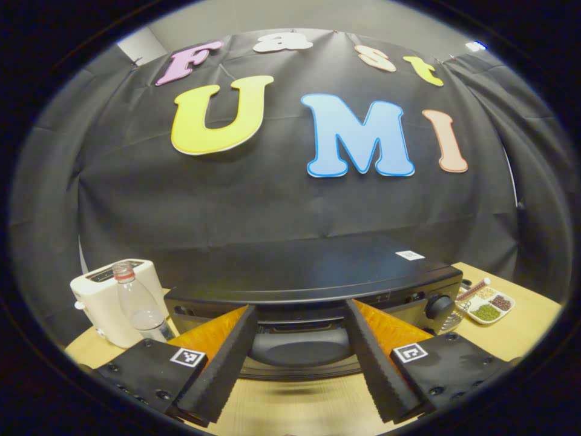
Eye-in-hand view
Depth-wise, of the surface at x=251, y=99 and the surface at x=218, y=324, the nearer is the surface at x=218, y=324.
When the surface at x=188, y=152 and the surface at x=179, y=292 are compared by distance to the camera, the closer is the surface at x=179, y=292.
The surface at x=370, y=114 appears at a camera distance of 51 centimeters.
